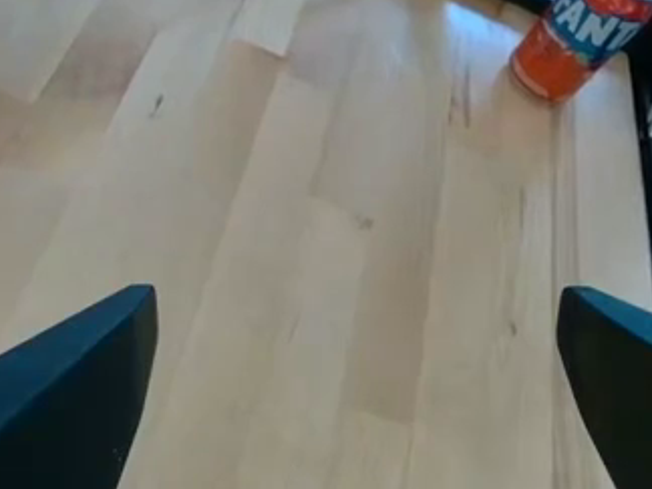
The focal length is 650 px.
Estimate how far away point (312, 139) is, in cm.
46.9
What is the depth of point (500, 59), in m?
0.585
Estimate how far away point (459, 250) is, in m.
0.460
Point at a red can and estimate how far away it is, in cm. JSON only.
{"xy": [596, 17], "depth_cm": 49.4}
